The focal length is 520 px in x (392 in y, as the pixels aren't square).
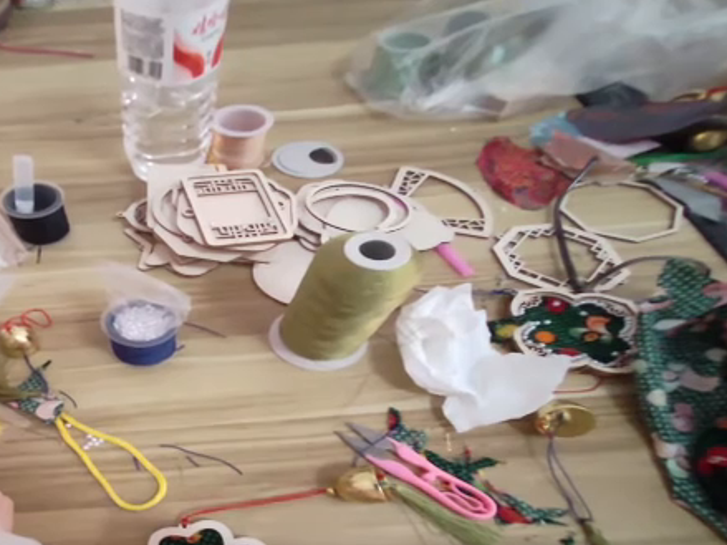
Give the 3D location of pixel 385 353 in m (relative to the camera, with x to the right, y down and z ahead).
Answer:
(0.016, 0.068, 0.371)

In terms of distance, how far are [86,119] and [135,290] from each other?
0.313 m

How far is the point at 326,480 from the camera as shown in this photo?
0.961 feet

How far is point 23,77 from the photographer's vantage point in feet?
1.673

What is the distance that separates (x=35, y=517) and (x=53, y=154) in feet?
1.321

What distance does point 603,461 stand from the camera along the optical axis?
0.353 m

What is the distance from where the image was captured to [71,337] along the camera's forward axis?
31.4 cm

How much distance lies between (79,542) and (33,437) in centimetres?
8.7

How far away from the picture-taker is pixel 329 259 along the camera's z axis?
0.280 m

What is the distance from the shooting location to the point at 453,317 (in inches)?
13.92

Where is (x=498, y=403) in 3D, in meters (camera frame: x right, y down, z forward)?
(0.076, 0.100, 0.343)

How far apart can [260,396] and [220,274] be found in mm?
124

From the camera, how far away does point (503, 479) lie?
1.069 feet

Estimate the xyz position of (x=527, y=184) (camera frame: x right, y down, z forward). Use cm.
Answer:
(11.2, -8.2, 52.8)

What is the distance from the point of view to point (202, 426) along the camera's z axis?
11.53 inches

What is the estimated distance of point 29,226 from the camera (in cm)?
35.3
